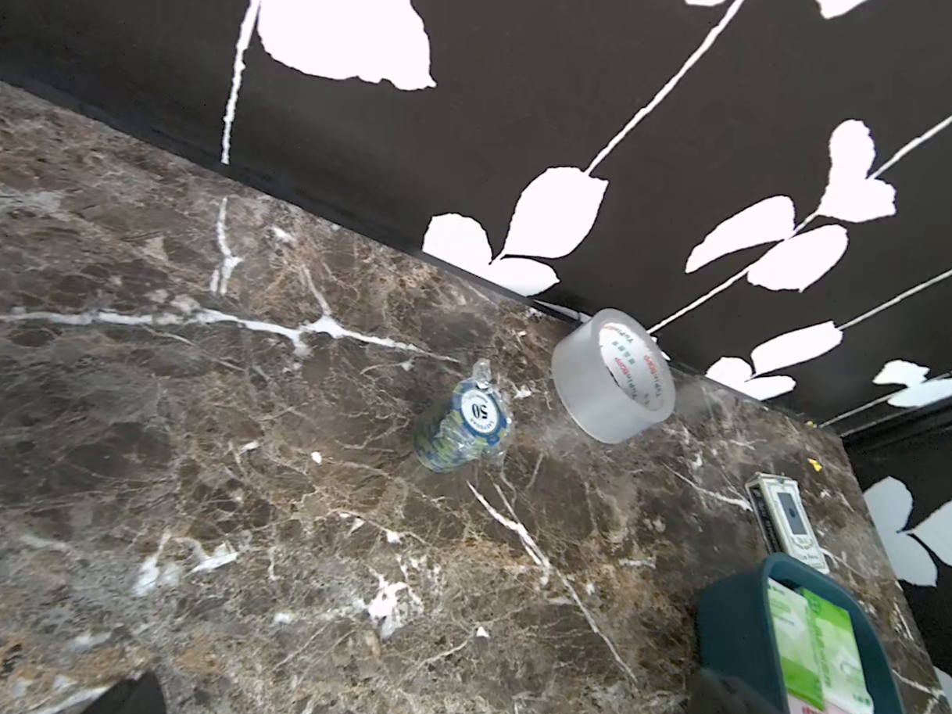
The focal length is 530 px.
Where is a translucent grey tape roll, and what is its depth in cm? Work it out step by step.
Pixel: (599, 381)
Opposite edges: (581, 325), (642, 430)
Size in the image = sqrt((642 - 581)^2 + (430 - 325)^2) = 121 px
Real size: about 9.3 cm
Depth = focal length * real size / size in the image = 530 * 9.3 / 121 = 40.7 cm
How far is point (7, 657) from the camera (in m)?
0.196
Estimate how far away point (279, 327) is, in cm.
31.8
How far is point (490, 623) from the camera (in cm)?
31.3
